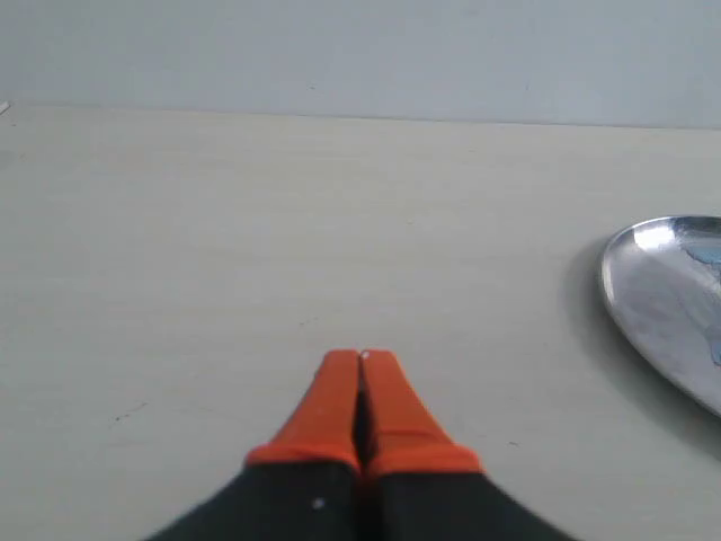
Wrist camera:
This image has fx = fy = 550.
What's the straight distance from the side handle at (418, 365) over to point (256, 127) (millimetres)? The camera can't see the side handle from here.
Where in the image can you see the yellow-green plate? No yellow-green plate in view, so I can't say.
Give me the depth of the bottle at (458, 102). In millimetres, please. I don't see a bottle.
